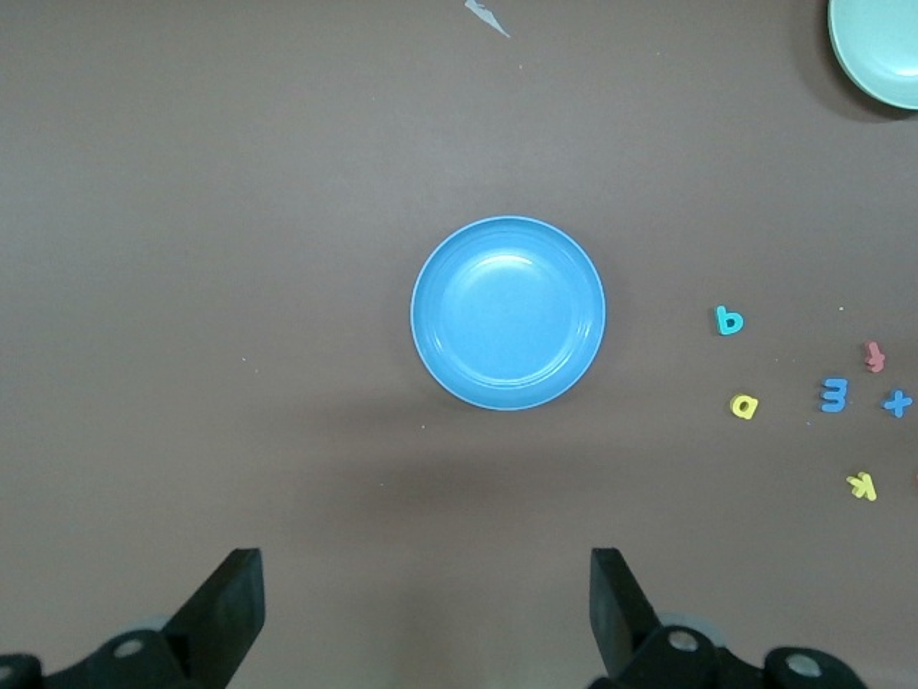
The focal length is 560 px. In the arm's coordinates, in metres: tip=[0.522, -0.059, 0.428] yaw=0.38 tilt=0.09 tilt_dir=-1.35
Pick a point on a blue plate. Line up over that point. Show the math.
Blue plate: at (508, 302)
Where the gripper would land: (459, 337)
Gap right in the picture ≈ 0.051 m
Gap up in the picture ≈ 0.036 m
Picture right, in the arm's axes = (cos(yaw), sin(yaw)) = (cos(0.38), sin(0.38)) = (0.929, 0.371)
Picture up, in the arm's axes = (-sin(yaw), cos(yaw)) = (-0.371, 0.929)
Move = gap right × picture right + gap up × picture up = 0.051 × (0.929, 0.371) + 0.036 × (-0.371, 0.929) = (0.034, 0.052) m
Target = tip + move = (0.522, -0.059) + (0.034, 0.052) = (0.556, -0.007) m
Distance to move = √(0.034² + 0.052²) = 0.062 m
Lined up before moving (within 0.02 m)? 0.062 ≥ 0.02, so no
